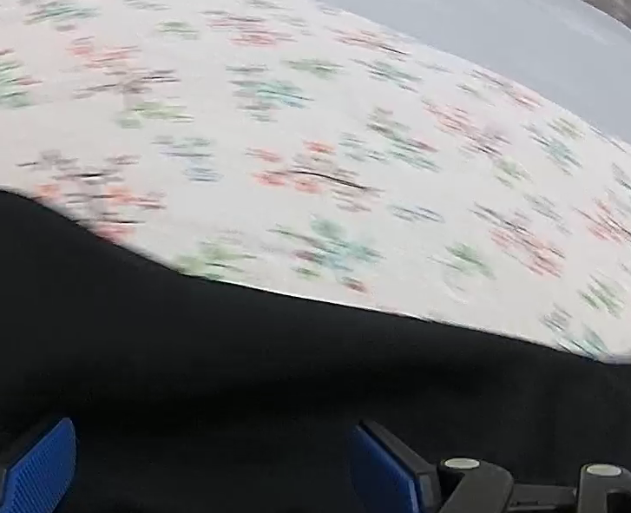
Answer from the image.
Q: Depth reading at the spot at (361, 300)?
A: about 255 millimeters
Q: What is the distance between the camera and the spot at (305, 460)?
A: about 186 millimeters
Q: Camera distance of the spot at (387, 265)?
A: about 277 millimeters
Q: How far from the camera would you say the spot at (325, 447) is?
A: about 189 millimeters
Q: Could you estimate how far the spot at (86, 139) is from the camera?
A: about 268 millimeters
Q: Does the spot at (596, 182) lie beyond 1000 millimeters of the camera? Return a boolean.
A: false
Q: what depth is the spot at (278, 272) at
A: about 250 millimeters
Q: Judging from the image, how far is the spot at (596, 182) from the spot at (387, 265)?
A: about 238 millimeters
